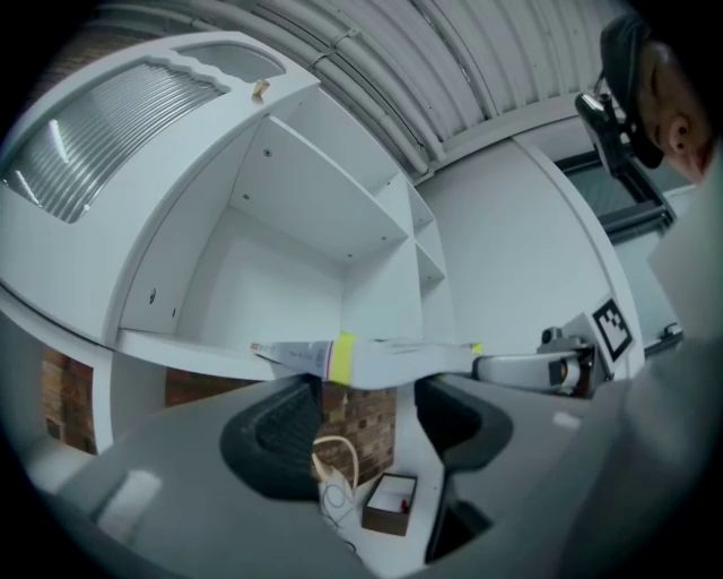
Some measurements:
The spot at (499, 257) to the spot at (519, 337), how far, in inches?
15.1
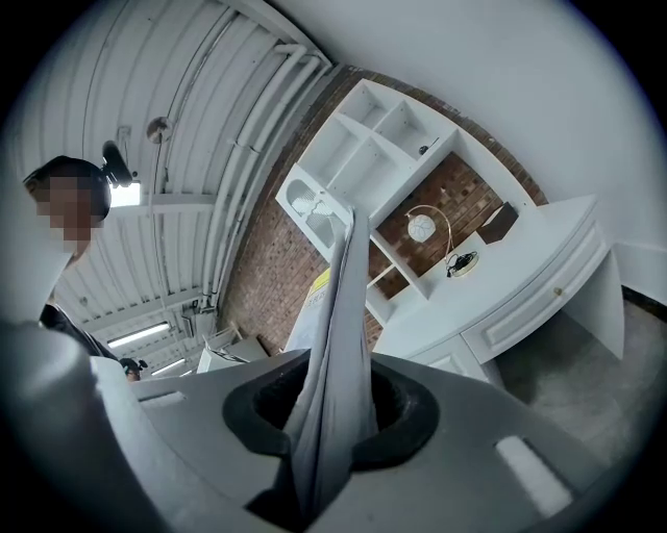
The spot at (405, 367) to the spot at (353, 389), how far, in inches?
1.2
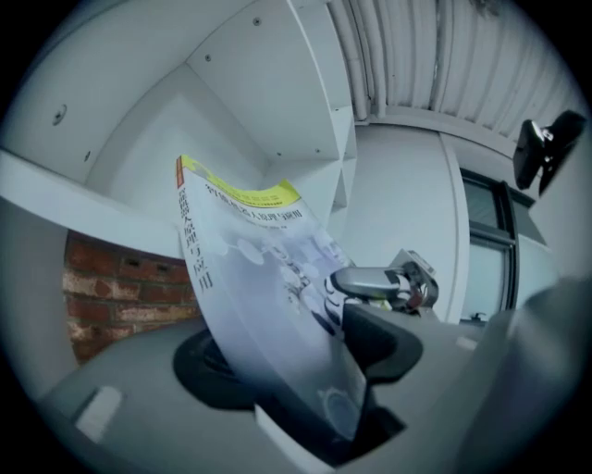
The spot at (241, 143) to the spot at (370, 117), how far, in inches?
50.0
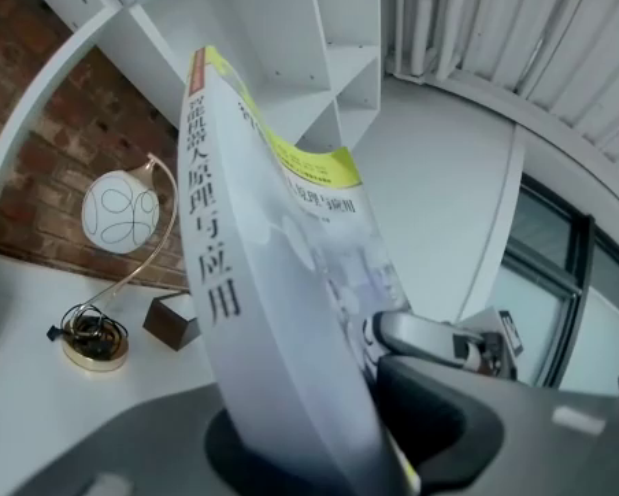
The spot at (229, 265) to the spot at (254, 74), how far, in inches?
14.7
